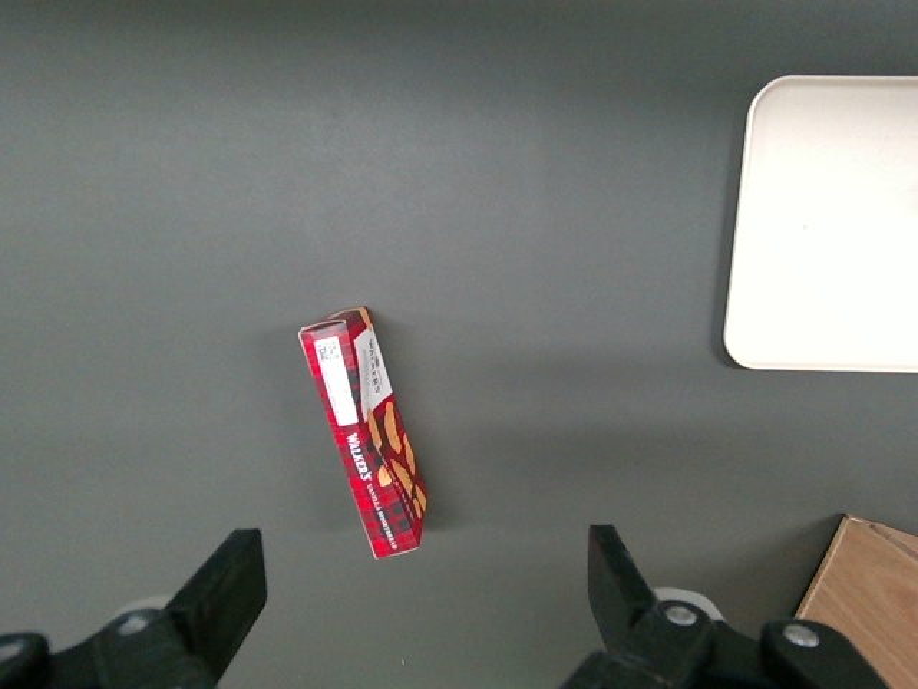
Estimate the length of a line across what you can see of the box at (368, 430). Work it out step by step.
Actual span ≈ 22.0 cm
Edge pixels: (331, 318), (409, 551)
Apparent span = sqrt((409 - 331)^2 + (551 - 318)^2) = 246 px
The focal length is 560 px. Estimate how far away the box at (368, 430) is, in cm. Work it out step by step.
Depth = focal length * actual span / apparent span = 560 * 22.0 / 246 = 50.1 cm
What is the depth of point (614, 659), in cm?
8.5
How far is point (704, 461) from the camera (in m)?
0.570
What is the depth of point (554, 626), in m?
0.613
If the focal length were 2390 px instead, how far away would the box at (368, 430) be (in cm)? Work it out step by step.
Depth = focal length * actual span / apparent span = 2390 * 22.0 / 246 = 213.7 cm
